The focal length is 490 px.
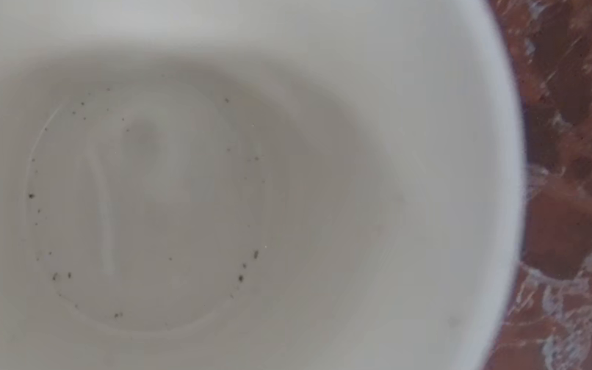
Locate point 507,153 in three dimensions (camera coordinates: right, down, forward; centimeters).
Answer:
(2.1, -0.3, 6.5)

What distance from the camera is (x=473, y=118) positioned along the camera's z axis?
0.221 feet

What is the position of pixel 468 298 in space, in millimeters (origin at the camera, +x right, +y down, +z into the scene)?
(17, 12, 65)

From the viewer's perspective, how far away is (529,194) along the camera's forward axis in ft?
0.792

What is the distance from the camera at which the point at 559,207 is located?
0.802ft

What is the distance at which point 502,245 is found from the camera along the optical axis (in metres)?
0.065

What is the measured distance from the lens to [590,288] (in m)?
0.248

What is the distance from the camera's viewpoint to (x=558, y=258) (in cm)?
24.4

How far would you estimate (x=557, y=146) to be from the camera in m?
0.245

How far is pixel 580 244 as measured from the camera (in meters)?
0.247

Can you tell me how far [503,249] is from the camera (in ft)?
0.212
